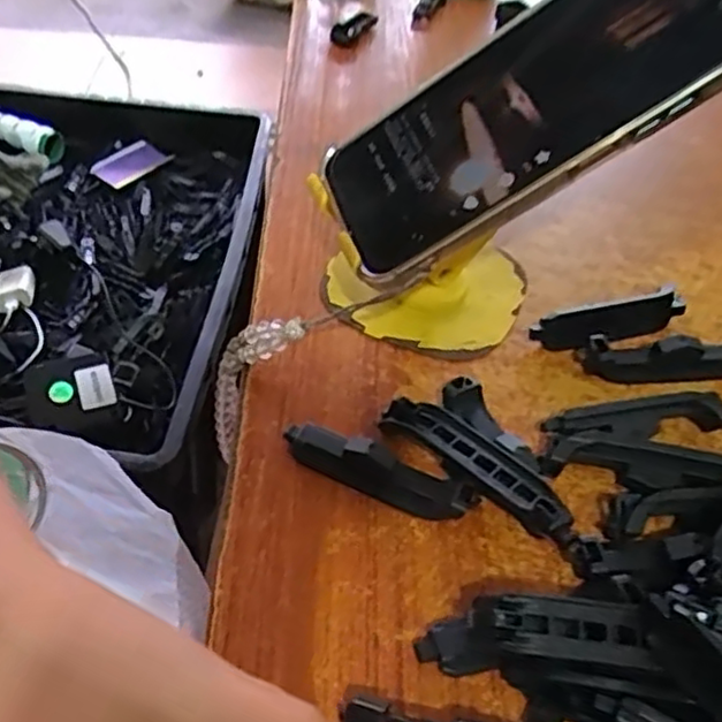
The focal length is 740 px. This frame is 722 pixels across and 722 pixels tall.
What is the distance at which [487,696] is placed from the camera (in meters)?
0.236

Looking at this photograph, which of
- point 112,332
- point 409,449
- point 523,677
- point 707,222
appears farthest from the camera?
point 112,332

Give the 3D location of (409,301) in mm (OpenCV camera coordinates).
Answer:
(22, -28, 355)

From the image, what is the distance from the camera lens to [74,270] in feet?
2.761

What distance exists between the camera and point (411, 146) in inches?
12.46

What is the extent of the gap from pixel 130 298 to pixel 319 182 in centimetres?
55.3

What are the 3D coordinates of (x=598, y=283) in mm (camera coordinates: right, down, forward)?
(116, -37, 386)

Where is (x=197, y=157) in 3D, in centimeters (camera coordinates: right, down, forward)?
(-22.3, -27.5, 101.0)

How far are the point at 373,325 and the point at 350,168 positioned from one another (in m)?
0.069

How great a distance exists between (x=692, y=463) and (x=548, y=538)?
6.4cm

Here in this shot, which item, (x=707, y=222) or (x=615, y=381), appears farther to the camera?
(x=707, y=222)

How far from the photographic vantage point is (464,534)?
0.904 ft

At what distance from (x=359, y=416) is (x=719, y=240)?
23.7cm

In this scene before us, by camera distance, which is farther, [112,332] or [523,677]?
[112,332]

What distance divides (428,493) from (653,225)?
0.759 feet

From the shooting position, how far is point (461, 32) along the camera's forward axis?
1.883 ft

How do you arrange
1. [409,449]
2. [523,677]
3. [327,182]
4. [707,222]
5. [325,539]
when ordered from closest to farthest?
1. [523,677]
2. [325,539]
3. [409,449]
4. [327,182]
5. [707,222]

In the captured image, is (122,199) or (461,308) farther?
(122,199)

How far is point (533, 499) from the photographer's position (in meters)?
0.270

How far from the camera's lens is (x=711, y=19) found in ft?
0.911

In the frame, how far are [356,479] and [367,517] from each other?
0.052 feet

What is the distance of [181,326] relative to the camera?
80.9cm

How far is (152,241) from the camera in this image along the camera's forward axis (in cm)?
88.7
